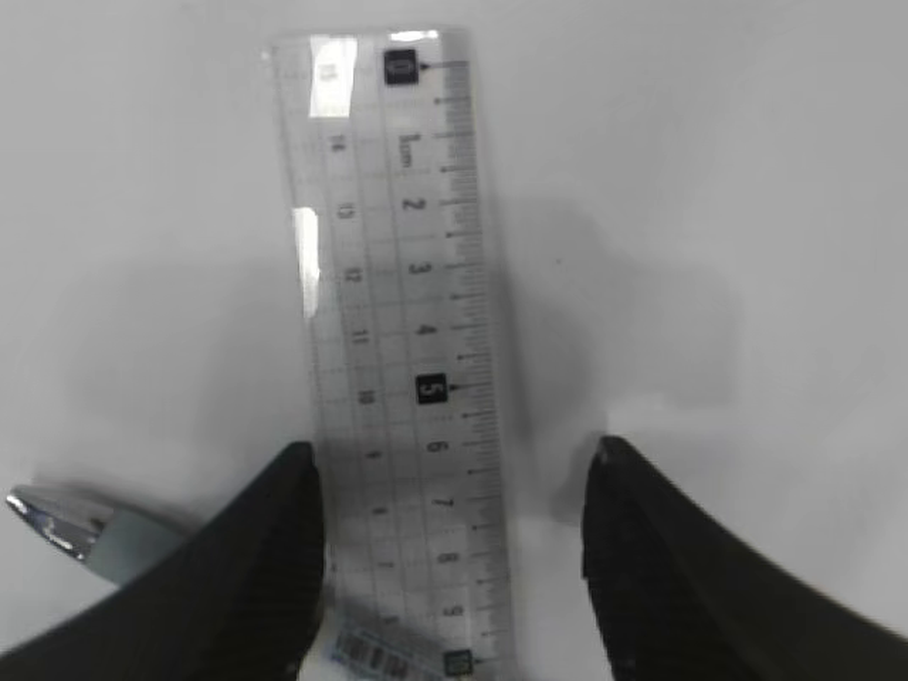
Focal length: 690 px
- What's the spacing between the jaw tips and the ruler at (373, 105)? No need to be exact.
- 0.06 m
